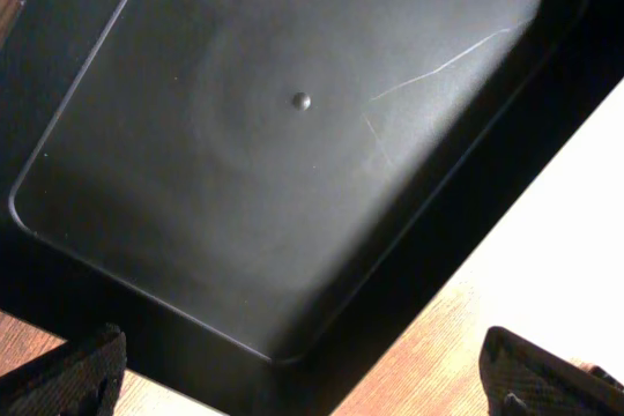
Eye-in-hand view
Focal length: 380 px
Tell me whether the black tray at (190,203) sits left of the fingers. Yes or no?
Yes.
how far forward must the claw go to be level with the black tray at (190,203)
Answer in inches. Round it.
4 inches.
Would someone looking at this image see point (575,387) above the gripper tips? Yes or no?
No.
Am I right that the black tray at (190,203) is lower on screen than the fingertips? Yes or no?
No.
